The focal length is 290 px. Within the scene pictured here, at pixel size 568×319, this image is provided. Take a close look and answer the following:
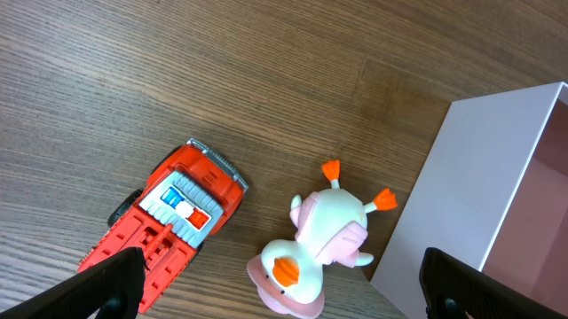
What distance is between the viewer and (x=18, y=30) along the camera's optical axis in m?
0.196

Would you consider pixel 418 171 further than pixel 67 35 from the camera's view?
Yes

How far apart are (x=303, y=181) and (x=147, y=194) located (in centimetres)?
12.7

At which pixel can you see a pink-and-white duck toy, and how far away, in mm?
(320, 244), 207 mm

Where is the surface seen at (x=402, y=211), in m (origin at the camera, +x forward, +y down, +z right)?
(0.270, 0.048, 0.111)

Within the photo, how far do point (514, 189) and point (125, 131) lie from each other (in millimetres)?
267

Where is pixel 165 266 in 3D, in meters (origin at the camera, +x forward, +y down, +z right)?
(0.160, 0.059, -0.067)

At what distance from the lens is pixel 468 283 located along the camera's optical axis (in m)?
0.072

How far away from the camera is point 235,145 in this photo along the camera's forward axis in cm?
23.3

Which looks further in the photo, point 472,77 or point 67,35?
point 472,77

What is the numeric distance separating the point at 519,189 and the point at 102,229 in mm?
392

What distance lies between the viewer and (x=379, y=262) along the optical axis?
0.268 m

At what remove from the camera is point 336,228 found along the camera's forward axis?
206mm

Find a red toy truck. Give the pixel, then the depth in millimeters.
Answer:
[173,213], 160 millimeters

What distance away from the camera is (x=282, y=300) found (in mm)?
199

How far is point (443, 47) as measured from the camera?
27.2 cm

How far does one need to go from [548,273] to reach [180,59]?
16.57 inches

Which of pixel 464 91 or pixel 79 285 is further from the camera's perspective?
pixel 464 91

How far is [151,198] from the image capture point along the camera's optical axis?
0.158 m
